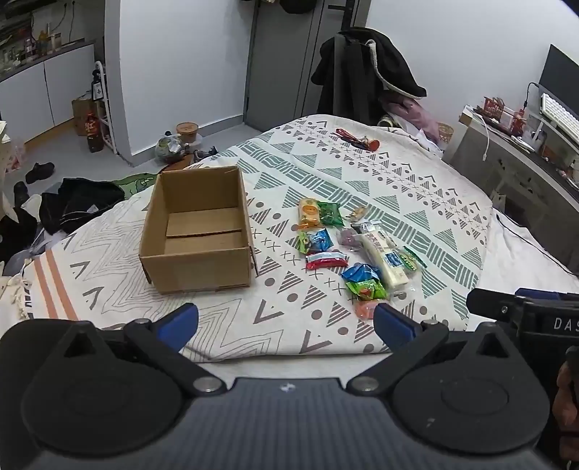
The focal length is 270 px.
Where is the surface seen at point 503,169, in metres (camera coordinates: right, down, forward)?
(0.896, -0.296, 0.812)

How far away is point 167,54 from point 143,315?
1394 millimetres

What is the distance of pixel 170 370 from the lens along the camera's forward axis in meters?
0.063

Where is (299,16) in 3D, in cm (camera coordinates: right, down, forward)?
(7.2, -130.0, 115.4)

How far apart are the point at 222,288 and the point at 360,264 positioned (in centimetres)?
22.6

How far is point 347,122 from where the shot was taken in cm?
87.4

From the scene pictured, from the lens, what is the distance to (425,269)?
46.7cm

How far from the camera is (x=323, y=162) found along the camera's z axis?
0.693 metres

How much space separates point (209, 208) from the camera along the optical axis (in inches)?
20.11

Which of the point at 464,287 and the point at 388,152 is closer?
the point at 464,287

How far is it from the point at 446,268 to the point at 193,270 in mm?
472

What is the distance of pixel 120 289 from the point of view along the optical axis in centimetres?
36.5

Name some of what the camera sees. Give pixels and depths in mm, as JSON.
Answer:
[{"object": "bed", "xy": [415, 202], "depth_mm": 616}]

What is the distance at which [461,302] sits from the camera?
42.2 centimetres

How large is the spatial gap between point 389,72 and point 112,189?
1.267 metres

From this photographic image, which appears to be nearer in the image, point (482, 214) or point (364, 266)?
point (364, 266)

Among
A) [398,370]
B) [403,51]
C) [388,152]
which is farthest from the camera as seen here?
[403,51]

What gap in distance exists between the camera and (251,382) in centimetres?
6.0
